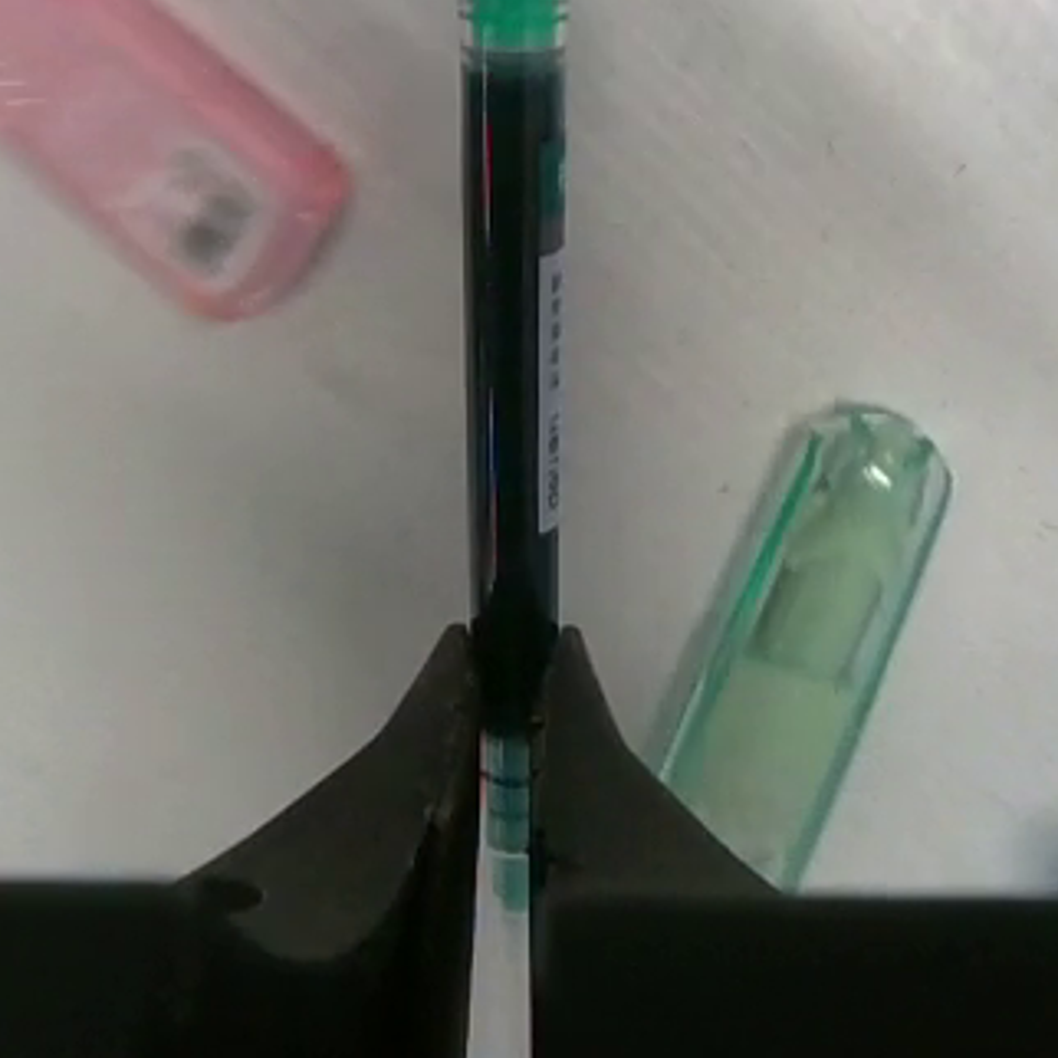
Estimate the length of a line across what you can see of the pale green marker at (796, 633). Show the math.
Real size ≈ 2.6 cm
Edge pixels: (713, 599), (886, 670)
Apparent size = √((886 - 713)² + (670 - 599)²) = 187 px
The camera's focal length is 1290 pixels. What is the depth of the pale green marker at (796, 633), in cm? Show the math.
Depth = focal length · real size / apparent size = 1290 · 2.6 / 187 = 17.9 cm
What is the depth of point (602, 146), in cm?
16.0
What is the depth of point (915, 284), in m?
0.166
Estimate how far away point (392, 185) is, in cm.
16.4
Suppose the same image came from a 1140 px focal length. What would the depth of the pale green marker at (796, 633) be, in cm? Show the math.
Depth = focal length · real size / apparent size = 1140 · 2.6 / 187 = 15.9 cm
